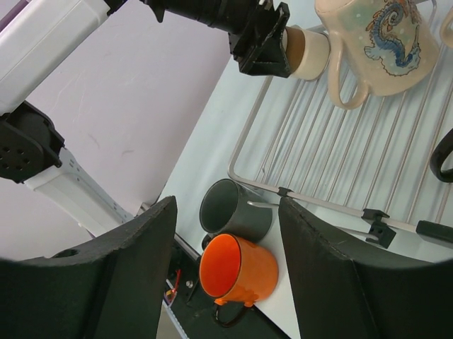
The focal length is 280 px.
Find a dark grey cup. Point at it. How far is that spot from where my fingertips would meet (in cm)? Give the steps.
Where the fingertips would meet: pixel (227, 202), depth ≈ 14.9 cm
Dark grey cup: pixel (225, 211), depth ≈ 48.1 cm
Ahead = object depth - fingertip depth = 48.1 - 14.9 = 33.2 cm
Right of the fingertips ≈ -0.6 cm
Down from the fingertips ≈ 5.3 cm
Total distance = √(ahead² + right² + down²) = √(33.2² + (-0.6)² + 5.3²) = 33.6 cm
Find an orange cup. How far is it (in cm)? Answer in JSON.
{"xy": [243, 270], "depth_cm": 35.7}
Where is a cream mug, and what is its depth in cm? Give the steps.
Location: (389, 46)
Opposite edges: (331, 55), (434, 38)
Apparent size = √((434 - 331)² + (55 - 38)²) = 104 px
Real size ≈ 11.8 cm
Depth = focal length · real size / apparent size = 280 · 11.8 / 104 = 31.8 cm
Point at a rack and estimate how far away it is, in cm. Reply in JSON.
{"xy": [347, 162], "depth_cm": 40.4}
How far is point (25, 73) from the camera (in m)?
0.302
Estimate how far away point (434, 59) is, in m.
0.317
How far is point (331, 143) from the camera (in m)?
0.419
